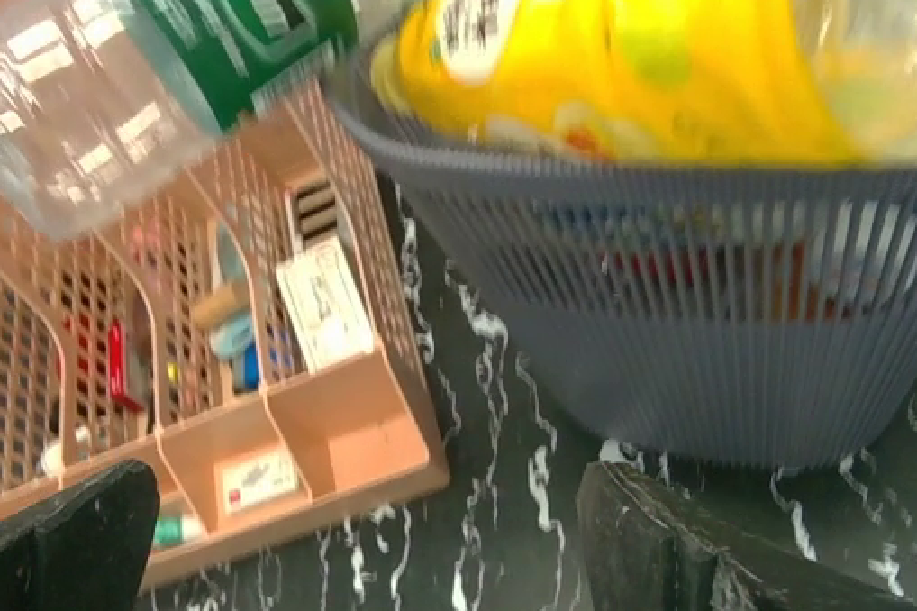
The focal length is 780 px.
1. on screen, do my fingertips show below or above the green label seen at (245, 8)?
below
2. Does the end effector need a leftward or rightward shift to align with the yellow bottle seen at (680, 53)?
right
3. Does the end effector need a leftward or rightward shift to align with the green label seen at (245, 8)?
left
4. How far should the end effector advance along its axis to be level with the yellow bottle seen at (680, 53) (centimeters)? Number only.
5.2
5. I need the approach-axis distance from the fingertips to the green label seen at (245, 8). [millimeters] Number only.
146
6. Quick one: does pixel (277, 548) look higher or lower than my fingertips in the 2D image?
lower
